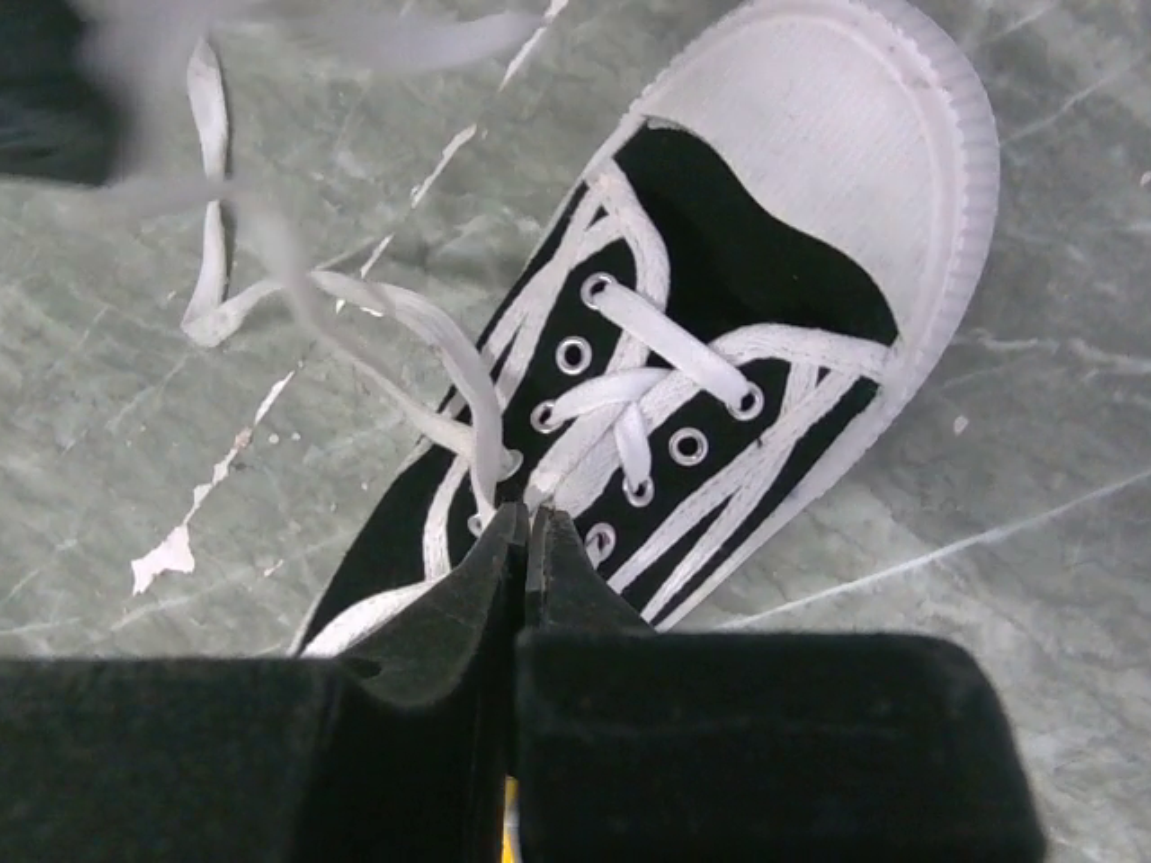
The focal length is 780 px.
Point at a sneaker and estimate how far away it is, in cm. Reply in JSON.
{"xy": [714, 340], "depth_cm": 17.0}
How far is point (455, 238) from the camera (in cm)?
23.7
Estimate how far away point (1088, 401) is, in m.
0.210
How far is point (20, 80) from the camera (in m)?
0.077
